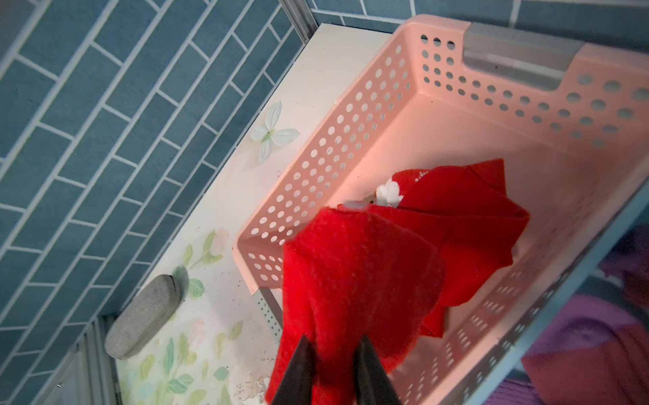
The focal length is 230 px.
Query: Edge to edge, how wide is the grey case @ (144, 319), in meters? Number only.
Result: 0.063
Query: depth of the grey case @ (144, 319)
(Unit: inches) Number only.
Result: 14.3
